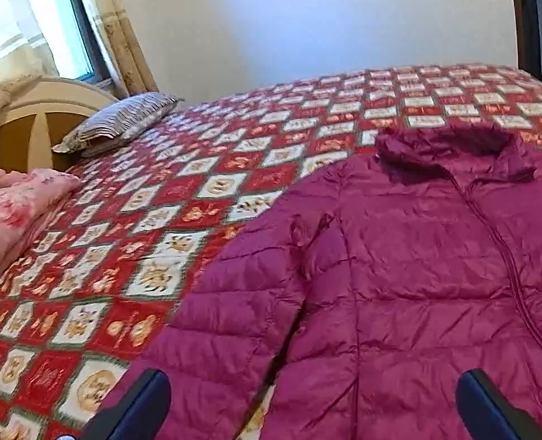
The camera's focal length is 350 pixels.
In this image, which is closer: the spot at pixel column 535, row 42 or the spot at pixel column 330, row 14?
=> Going with the spot at pixel column 330, row 14.
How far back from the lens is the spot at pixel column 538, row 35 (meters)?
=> I'd say 2.66 metres.
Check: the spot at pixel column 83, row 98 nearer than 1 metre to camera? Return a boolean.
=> false
